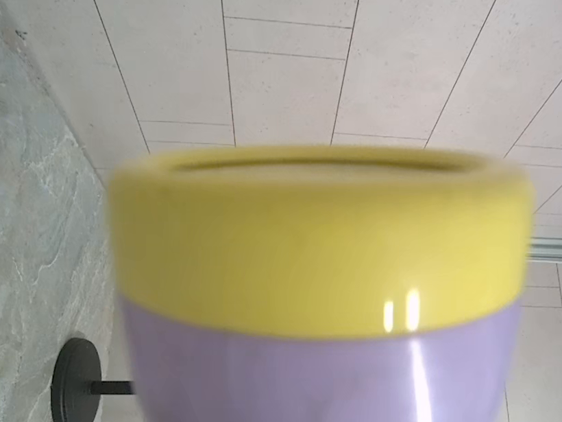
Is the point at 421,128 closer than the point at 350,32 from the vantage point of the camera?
No

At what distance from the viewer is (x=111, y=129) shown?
636 mm

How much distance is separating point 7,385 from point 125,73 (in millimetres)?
328

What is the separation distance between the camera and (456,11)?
18.73 inches

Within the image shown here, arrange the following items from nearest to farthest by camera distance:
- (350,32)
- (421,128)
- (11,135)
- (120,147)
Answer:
(11,135) → (350,32) → (421,128) → (120,147)

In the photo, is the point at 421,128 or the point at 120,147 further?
the point at 120,147

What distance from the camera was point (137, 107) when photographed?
1.981ft

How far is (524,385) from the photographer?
74.2cm

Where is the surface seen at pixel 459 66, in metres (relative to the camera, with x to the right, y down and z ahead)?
(0.197, -0.141, 0.527)

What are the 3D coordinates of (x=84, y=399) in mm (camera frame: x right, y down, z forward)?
(-236, 215, 543)

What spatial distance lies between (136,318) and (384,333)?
0.033 meters

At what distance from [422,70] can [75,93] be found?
397 mm

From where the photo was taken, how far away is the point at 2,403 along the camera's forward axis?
0.406 m

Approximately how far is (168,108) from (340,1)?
24.1 centimetres

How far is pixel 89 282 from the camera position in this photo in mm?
616

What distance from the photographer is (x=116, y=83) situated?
1.876 feet

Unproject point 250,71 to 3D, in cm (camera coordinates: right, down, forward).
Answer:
(-3.2, -13.7, 55.0)

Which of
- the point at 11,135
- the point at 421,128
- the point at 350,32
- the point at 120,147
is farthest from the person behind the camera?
the point at 120,147

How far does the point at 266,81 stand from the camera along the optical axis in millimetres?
561

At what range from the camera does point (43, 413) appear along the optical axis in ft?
1.569

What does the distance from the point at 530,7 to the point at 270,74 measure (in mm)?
267

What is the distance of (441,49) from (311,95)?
0.150 metres
